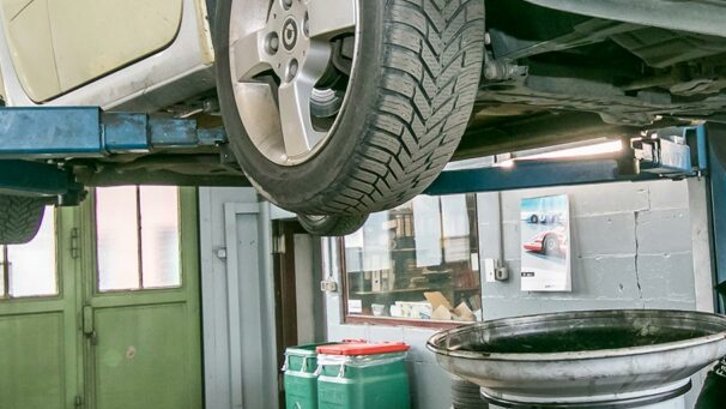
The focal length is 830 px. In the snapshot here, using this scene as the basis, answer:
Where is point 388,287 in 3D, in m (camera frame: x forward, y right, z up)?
(6.15, 0.20, -0.62)

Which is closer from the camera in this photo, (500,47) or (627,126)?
(500,47)

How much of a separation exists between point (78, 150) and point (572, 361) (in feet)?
4.21

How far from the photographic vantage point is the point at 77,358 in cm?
708

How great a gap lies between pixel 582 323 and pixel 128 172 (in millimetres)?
1870

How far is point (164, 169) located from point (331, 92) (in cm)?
163

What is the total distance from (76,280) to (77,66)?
4872mm

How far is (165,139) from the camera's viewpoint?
2.07m

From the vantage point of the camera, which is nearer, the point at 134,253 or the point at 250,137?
the point at 250,137

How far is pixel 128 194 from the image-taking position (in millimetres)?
7473

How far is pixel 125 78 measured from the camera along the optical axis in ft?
7.64

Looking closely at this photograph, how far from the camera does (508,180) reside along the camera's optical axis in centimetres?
290

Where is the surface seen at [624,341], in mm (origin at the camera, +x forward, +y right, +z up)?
(1659, 545, -283)

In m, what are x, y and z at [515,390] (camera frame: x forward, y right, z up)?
(1.29, 0.24, -0.30)

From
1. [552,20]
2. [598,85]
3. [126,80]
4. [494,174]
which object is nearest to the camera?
[552,20]

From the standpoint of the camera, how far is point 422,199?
18.9ft

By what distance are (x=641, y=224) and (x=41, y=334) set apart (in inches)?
197

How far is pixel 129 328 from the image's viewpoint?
7325mm

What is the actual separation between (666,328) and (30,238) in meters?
3.10

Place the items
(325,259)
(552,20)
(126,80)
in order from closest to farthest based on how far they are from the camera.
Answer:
(552,20) → (126,80) → (325,259)

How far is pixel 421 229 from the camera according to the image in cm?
581

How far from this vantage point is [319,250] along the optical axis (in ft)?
26.1
